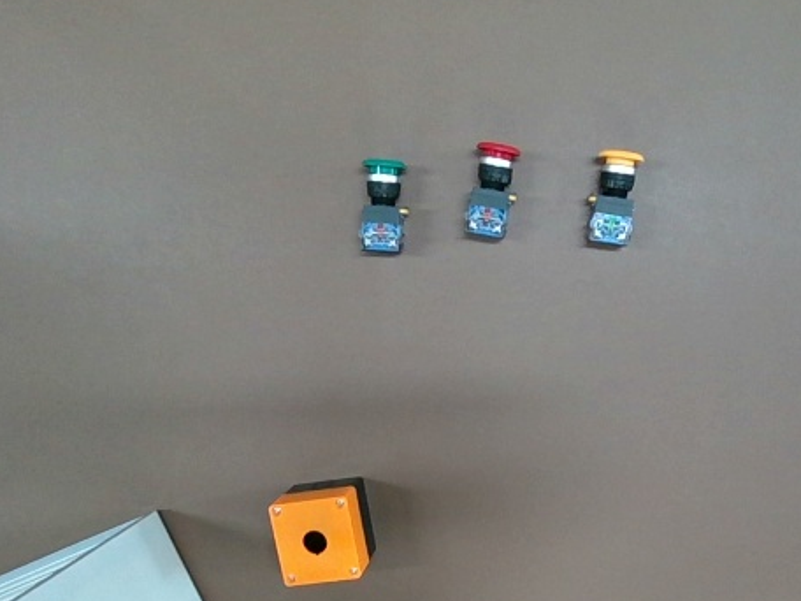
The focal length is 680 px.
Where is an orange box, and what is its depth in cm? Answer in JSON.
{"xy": [320, 521], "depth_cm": 60.3}
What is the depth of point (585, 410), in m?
0.637
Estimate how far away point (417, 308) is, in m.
0.627
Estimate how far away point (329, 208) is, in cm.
61.4
